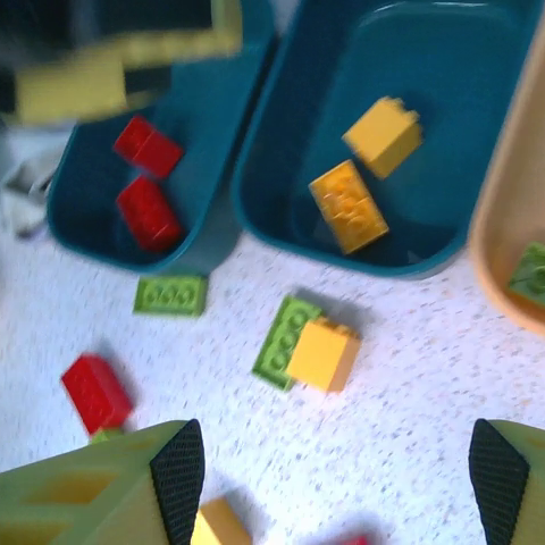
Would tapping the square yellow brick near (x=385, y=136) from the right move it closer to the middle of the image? yes
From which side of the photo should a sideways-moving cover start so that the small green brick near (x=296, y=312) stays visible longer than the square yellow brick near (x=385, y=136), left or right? right
